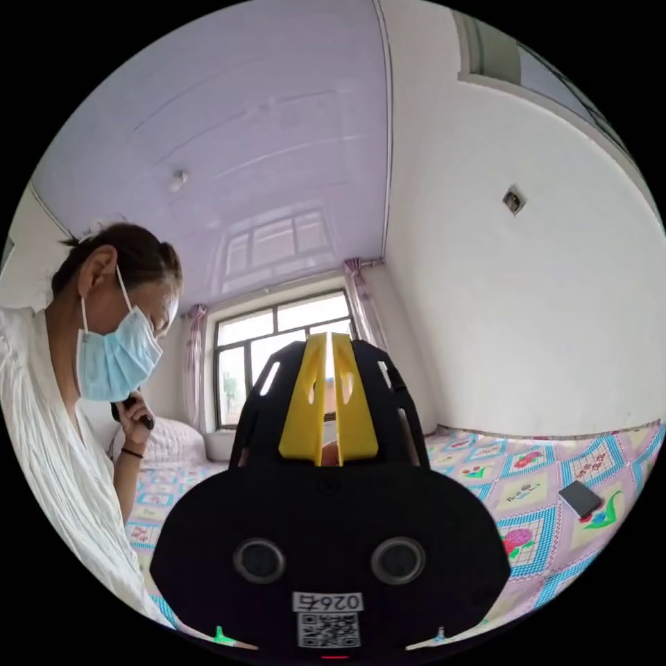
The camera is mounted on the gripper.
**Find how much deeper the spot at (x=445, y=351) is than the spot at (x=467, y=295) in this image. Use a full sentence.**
The extra depth of the spot at (x=445, y=351) over the spot at (x=467, y=295) is 0.61 m.

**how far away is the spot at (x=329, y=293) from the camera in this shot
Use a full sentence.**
The z-distance from the camera to the spot at (x=329, y=293) is 3.56 m.

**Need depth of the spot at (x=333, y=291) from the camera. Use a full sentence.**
The photo places the spot at (x=333, y=291) at a depth of 3.56 m.

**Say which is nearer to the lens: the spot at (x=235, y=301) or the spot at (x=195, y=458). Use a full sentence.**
Between the spot at (x=195, y=458) and the spot at (x=235, y=301), the nearer to the camera turns out to be the spot at (x=195, y=458).

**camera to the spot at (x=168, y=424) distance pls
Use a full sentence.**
The spot at (x=168, y=424) sits 2.16 m from the camera.

